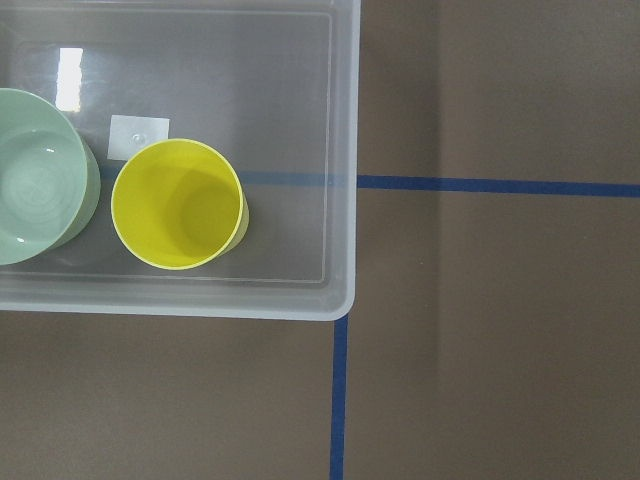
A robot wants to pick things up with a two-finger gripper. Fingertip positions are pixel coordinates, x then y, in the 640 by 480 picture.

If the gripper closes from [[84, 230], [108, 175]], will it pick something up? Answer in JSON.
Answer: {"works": false, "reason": "too_narrow"}

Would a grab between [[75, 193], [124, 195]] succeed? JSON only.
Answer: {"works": true}

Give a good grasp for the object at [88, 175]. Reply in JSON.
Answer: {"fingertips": [[79, 192], [119, 200]]}

